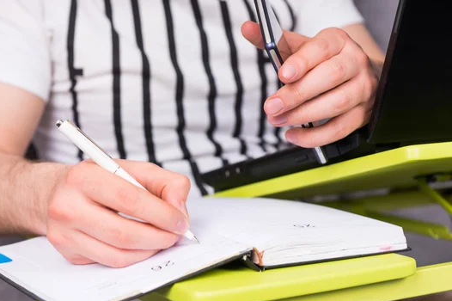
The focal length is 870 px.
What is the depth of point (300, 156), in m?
0.741
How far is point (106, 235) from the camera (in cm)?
58.0
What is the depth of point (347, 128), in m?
0.693
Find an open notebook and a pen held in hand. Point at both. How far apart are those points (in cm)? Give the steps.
Open notebook: at (184, 260), depth ≈ 57.3 cm
Pen held in hand: at (101, 157), depth ≈ 59.8 cm
Gap across the image ≈ 8.8 cm
Depth gap = 59.8 − 57.3 = 2.5 cm
Distance = √(gap across the image² + depth gap²) = √(8.8² + 2.5²) = 9.1 cm
